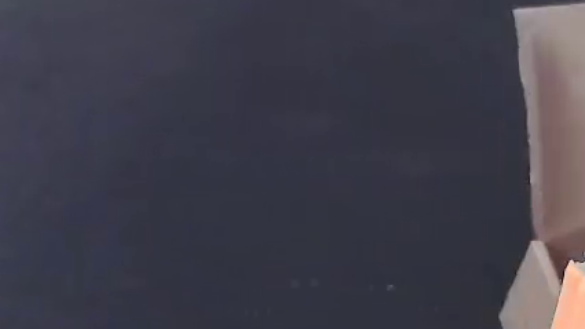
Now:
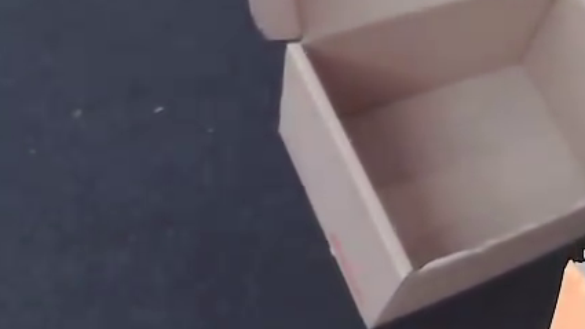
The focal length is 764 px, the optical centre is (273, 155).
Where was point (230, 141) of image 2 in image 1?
[453, 321]
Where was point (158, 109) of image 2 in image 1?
[389, 285]
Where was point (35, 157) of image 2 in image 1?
[266, 316]
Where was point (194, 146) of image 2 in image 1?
[420, 323]
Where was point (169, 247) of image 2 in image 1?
out of view
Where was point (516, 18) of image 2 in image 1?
out of view
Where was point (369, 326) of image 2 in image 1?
out of view
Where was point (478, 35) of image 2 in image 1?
out of view
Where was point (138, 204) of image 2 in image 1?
out of view
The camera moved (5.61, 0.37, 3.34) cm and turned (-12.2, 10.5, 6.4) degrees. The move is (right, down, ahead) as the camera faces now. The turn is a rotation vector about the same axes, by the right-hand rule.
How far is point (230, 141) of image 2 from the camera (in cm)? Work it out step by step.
Match in image 1: (453, 321)
Lens distortion: too large to triangulate
Depth ~ 43.6 cm
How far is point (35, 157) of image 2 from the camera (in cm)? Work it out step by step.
Match in image 1: (266, 316)
Lens distortion: too large to triangulate
Depth ~ 42.4 cm
